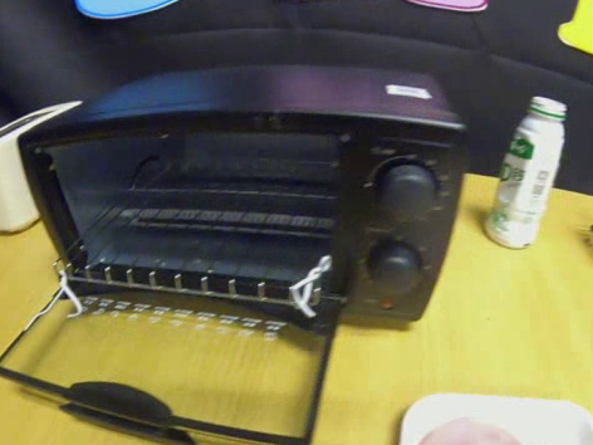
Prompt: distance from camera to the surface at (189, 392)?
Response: 270 mm

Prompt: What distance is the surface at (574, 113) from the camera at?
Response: 649 mm

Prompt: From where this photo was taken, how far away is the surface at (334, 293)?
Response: 297 mm

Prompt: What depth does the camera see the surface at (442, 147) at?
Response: 215 mm

